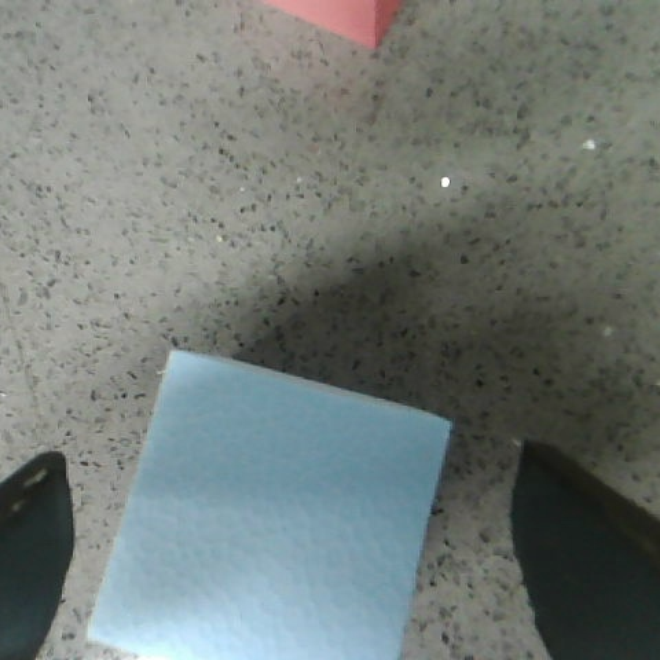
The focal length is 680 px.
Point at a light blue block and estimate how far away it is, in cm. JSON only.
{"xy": [267, 543], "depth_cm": 13.4}
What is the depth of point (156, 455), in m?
0.139
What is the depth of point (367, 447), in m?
0.135
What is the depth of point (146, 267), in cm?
20.6
